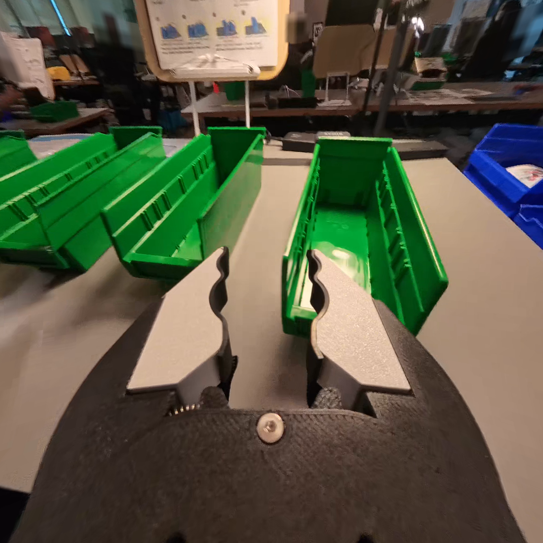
Q: Point (316,103): how much farther than point (264,355)?
1) 128.4 centimetres
2) 68.0 centimetres
3) 36.0 centimetres
A: 1
Q: Estimate the extra distance from the camera to point (120,138) compared with point (71,386).
1) 22.6 centimetres
2) 68.0 centimetres
3) 117.8 centimetres
4) 39.2 centimetres
A: 1
Q: am i right that point (258,8) is further from camera than point (443,482)
1) Yes
2) No
A: 1
Q: Quick sanity check: point (157,275) more than 15 centimetres out from the camera?
1) No
2) Yes
A: 2
Q: Estimate the true distance between point (443,482) and point (264,355).
1) 9.3 centimetres
2) 18.2 centimetres
A: 2
